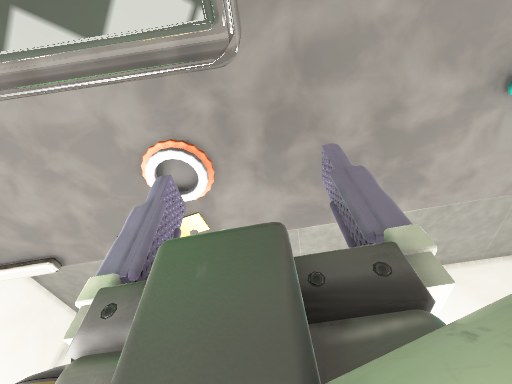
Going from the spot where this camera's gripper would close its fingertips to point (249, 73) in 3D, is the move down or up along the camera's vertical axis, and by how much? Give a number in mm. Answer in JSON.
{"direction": "up", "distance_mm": 89}

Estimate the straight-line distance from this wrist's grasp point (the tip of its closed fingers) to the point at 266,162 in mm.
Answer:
96

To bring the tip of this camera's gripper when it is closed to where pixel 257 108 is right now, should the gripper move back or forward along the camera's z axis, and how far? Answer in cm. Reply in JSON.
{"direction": "forward", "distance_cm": 5.9}

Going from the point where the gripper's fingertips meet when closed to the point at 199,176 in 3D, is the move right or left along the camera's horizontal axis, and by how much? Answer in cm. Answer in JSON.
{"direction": "left", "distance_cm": 5.2}

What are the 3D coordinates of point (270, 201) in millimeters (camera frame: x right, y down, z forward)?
(17, 11, 282)

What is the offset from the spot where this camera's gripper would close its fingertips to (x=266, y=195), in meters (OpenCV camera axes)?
(0.017, 0.013, 0.118)

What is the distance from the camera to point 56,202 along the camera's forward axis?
0.889 ft

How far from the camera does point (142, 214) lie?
122mm

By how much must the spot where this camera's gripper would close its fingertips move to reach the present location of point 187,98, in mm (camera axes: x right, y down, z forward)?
(-55, -72, 51)

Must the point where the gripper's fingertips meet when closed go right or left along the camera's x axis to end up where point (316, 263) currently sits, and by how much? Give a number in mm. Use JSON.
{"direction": "right", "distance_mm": 22}

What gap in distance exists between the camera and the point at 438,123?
0.760 feet

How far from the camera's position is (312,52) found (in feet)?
0.629

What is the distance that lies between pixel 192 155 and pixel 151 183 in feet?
0.180

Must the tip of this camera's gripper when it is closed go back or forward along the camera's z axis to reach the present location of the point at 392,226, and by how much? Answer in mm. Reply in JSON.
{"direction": "back", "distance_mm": 71}

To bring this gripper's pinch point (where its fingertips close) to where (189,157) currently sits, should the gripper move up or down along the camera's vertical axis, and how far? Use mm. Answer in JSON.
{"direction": "up", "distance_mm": 24}

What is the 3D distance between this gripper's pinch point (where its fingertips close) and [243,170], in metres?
0.098

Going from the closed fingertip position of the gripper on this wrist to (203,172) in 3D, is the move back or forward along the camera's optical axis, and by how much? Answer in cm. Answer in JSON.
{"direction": "forward", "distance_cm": 8.1}

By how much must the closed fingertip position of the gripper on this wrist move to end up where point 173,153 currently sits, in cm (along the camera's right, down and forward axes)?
(-7.3, -2.7, 6.8)

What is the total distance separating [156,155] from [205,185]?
0.180ft

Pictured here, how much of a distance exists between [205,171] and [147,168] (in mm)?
56
